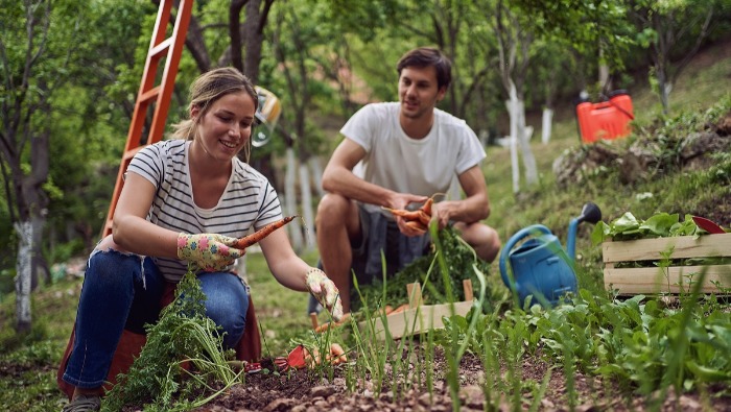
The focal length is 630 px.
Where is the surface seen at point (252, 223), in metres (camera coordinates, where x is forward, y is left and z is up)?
(2.75, 0.50, -0.08)

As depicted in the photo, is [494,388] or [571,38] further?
[571,38]

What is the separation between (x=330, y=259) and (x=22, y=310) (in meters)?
3.10

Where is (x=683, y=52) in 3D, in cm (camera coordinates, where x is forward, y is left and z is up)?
(2211, -1123, 542)

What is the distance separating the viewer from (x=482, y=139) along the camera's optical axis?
18.9 metres

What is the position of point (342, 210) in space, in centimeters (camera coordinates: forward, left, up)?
(369, 14, -2)

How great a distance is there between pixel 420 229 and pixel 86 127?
789cm

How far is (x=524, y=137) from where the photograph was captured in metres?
10.3

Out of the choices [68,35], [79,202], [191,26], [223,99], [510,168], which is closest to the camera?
[223,99]

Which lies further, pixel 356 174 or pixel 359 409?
pixel 356 174

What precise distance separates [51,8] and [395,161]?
391 centimetres

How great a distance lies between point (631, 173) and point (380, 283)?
288cm

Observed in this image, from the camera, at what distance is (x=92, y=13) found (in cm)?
684

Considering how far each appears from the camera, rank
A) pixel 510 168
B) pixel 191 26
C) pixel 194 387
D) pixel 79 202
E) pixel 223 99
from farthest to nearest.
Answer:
pixel 79 202 → pixel 510 168 → pixel 191 26 → pixel 223 99 → pixel 194 387

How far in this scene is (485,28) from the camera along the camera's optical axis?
11250 mm

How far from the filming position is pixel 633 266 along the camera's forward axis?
9.20 feet

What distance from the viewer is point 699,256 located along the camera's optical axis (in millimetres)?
2443

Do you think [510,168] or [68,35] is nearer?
[68,35]

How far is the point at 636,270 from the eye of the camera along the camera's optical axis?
8.66 ft

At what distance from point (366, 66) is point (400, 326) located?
1661 centimetres

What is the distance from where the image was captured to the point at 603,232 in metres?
2.82

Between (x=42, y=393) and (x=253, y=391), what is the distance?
73.6 inches

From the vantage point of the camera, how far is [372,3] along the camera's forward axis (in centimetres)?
948
